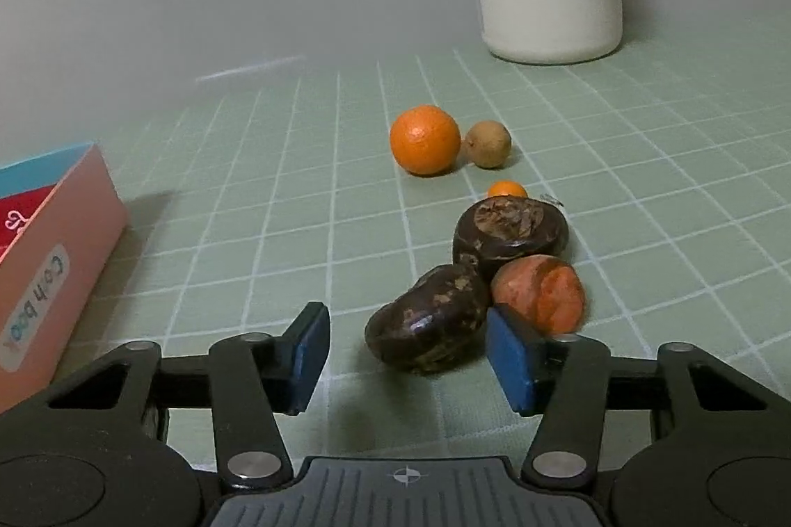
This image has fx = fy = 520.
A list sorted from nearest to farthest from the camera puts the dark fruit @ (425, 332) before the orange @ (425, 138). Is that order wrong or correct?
correct

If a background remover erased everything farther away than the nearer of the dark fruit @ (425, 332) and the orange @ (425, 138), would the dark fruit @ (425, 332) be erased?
no

